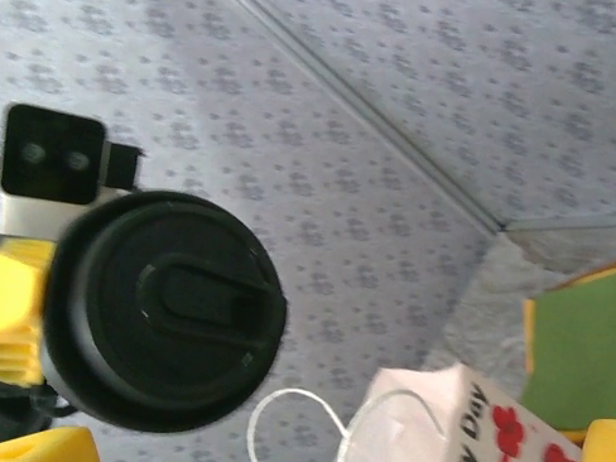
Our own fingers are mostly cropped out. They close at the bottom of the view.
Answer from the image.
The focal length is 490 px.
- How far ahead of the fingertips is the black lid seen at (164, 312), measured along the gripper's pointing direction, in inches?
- 3 in
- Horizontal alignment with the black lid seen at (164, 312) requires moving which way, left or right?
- left
